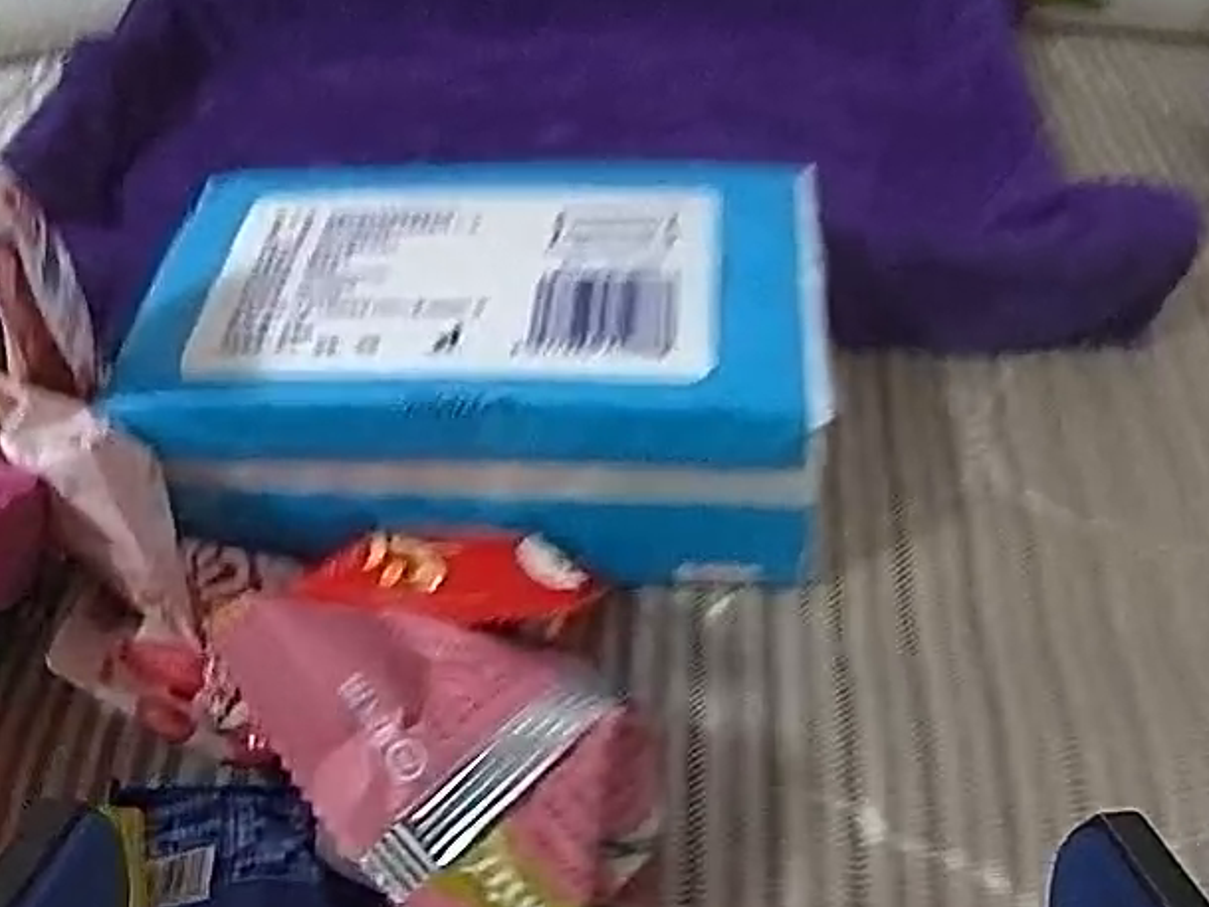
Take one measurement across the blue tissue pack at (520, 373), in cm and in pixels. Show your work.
True size ≈ 15.5 cm
Edge pixels: (111, 373), (829, 373)
Size in pixels = 829 − 111 = 718 px
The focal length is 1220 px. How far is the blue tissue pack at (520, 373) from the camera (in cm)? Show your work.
Distance = focal length × true size ÷ size in pixels = 1220 × 15.5 ÷ 718 = 26.3 cm
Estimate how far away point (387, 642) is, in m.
0.197
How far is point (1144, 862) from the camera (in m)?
0.093
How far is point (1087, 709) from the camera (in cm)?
24.7
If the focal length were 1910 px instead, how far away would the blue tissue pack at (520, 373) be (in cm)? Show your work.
Distance = focal length × true size ÷ size in pixels = 1910 × 15.5 ÷ 718 = 41.2 cm
